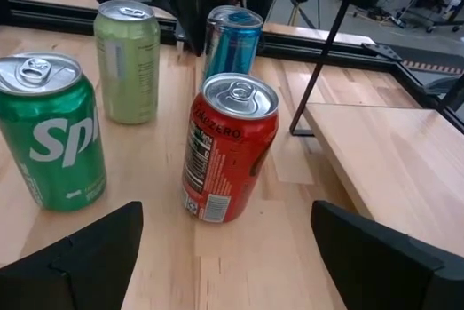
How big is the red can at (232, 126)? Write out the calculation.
Real span ≈ 12.6 cm
Edges: (219, 222), (240, 74)
Apparent span = sqrt((240 - 219)^2 + (222 - 74)^2) = 149 px
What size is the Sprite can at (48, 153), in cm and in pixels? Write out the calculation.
Real span ≈ 12.5 cm
Edges: (34, 52), (57, 210)
Apparent span = sqrt((57 - 34)^2 + (210 - 52)^2) = 160 px
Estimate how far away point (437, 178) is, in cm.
28.4
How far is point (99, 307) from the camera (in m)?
0.073
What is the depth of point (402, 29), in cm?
330.4
